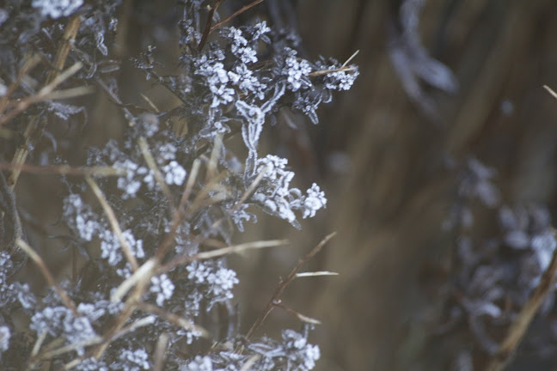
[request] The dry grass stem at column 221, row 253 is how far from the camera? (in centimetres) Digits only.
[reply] 24.5
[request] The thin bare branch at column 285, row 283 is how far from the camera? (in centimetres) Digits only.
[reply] 26.3
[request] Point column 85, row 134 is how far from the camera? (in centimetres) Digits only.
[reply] 27.8
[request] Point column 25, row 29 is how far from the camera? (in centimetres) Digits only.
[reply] 23.3
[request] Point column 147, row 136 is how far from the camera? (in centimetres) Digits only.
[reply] 24.3
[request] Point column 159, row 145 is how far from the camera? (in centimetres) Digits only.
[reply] 24.3
